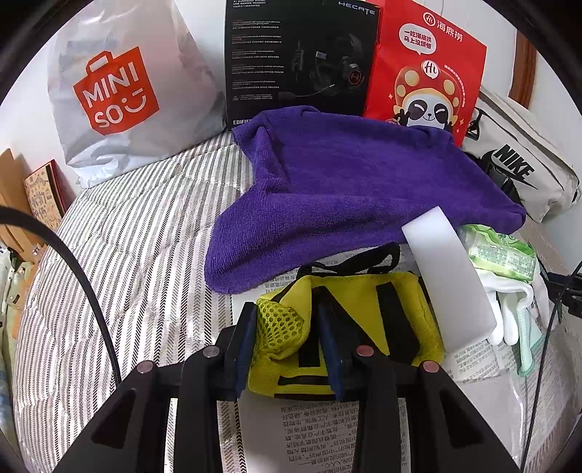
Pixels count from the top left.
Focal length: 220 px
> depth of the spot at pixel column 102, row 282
About 5 inches.
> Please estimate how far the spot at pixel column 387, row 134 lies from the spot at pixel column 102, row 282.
About 16 inches.
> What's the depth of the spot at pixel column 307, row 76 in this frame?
About 9 inches.
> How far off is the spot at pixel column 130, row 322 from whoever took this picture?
About 4 inches.
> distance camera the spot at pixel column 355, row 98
About 11 inches.
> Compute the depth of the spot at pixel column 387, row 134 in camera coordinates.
About 11 inches.
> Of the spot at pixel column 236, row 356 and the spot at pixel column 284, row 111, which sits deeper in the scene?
The spot at pixel column 284, row 111.
